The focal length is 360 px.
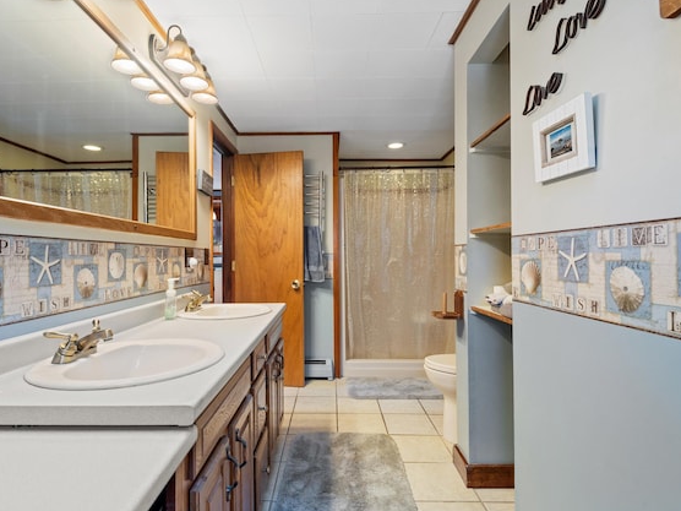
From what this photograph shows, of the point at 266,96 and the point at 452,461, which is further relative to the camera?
the point at 266,96

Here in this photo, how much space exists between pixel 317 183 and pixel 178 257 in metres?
1.58

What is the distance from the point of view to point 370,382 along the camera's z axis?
316 cm

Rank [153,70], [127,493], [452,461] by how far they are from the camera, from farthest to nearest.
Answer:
[452,461]
[153,70]
[127,493]

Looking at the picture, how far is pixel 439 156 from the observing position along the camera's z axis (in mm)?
3745

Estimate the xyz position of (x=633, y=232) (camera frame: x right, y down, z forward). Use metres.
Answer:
(0.62, -0.05, 0.78)

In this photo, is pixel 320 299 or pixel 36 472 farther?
pixel 320 299

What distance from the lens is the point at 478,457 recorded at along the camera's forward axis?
5.79 ft

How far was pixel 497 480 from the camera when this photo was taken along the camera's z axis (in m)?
1.75

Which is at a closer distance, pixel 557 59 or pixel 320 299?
pixel 557 59

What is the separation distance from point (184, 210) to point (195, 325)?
77cm

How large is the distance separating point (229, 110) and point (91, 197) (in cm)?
166

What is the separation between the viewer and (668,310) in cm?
71

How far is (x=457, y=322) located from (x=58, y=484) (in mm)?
1716

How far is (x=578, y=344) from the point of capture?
3.14 feet

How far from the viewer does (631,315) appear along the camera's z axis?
79 cm

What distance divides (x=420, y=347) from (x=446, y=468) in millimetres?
1578

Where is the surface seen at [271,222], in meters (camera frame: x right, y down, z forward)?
(-0.59, -0.28, 2.97)

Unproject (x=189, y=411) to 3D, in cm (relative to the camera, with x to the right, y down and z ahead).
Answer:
(-28, 29, 65)

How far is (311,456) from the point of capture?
1.94m

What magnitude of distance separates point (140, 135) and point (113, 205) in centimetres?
37

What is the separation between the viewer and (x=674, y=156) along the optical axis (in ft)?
2.26

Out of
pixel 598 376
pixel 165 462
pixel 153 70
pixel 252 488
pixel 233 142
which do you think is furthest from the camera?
pixel 233 142
